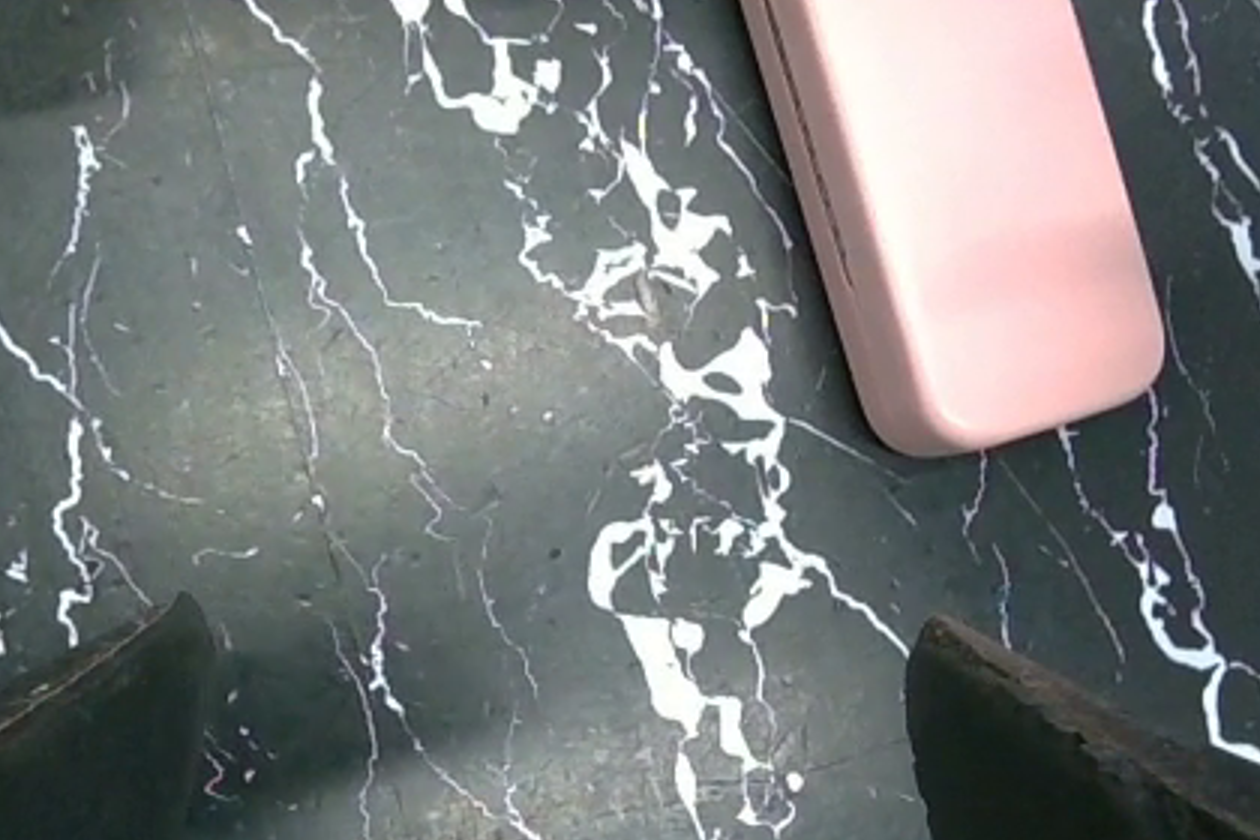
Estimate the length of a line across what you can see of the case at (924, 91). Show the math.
True span ≈ 7.3 cm
Edges: (781, 134), (1083, 44)
Span in pixels = √((1083 - 781)² + (134 - 44)²) = 315 px
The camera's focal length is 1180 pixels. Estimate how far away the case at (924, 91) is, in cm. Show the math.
Depth = focal length · true span / span in pixels = 1180 · 7.3 / 315 = 27.3 cm
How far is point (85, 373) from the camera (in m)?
0.242
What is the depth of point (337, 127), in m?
0.258
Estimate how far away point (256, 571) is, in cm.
24.8
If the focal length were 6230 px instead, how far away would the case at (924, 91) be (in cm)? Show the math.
Depth = focal length · true span / span in pixels = 6230 · 7.3 / 315 = 144.4 cm
